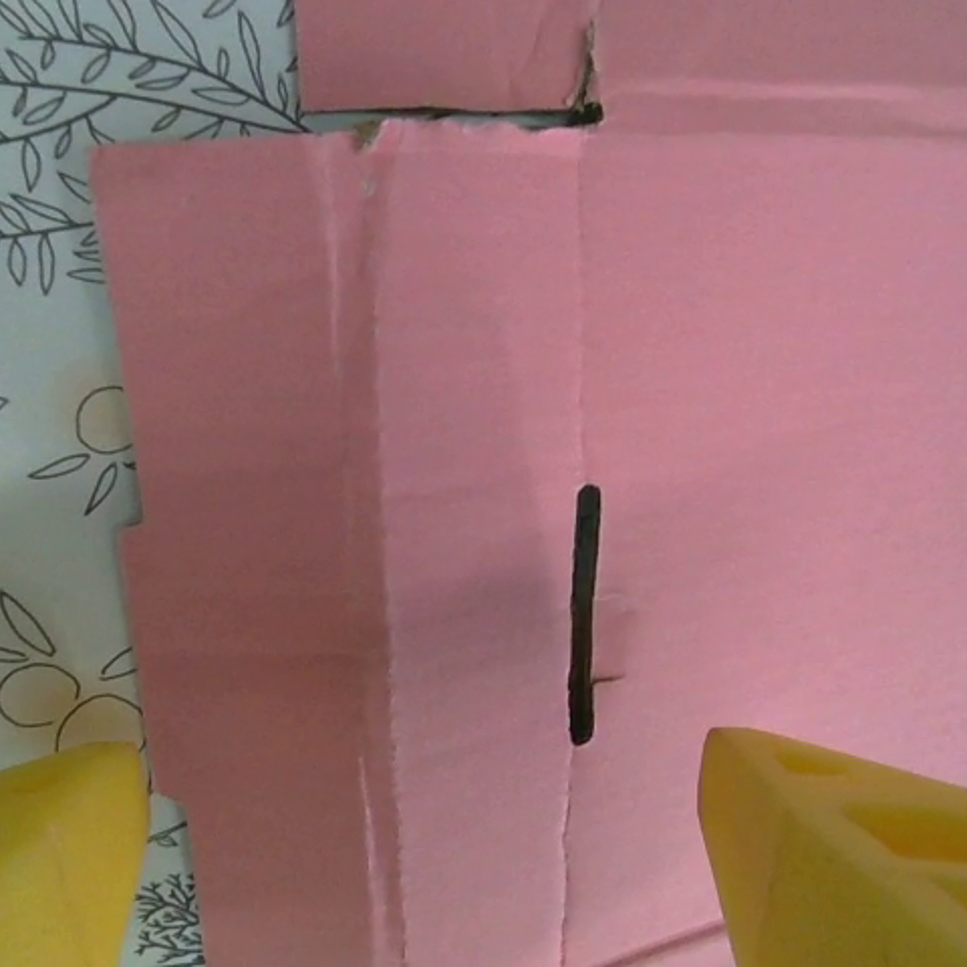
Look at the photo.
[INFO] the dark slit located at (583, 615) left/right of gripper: right
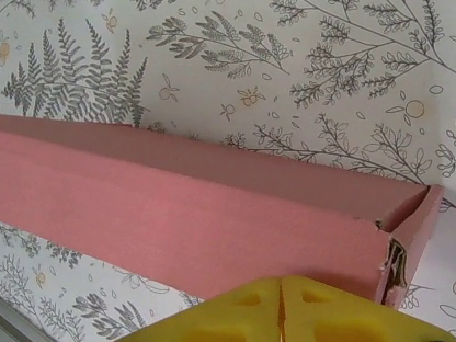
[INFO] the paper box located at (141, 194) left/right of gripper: left
